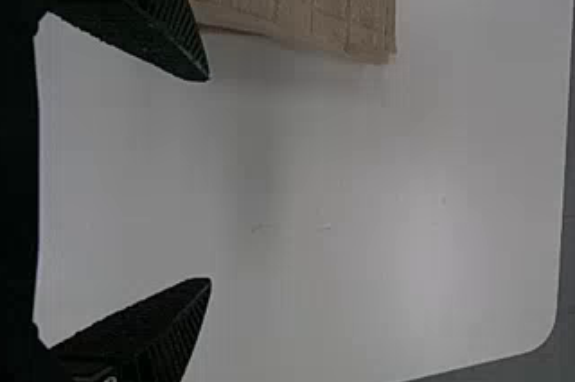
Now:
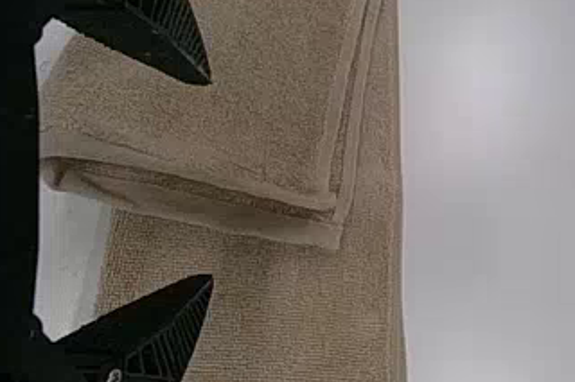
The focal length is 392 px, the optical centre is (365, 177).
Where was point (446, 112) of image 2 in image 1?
out of view
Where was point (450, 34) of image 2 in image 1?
out of view
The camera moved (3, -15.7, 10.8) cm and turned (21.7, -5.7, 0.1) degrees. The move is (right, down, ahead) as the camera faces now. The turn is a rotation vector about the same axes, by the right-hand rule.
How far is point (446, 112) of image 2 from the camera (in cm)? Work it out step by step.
Match in image 1: out of view, so can't triangulate
Depth by eye ≈ 31.4 cm
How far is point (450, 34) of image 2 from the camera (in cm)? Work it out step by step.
Match in image 1: out of view, so can't triangulate
Depth by eye ≈ 34.2 cm
